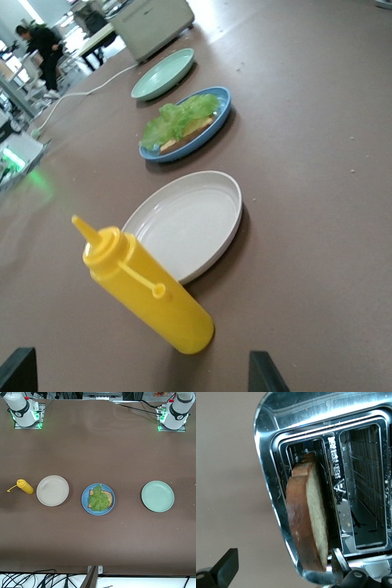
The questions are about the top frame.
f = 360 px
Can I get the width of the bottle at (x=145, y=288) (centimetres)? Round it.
around 4 cm

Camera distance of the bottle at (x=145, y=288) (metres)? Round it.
around 0.29 m

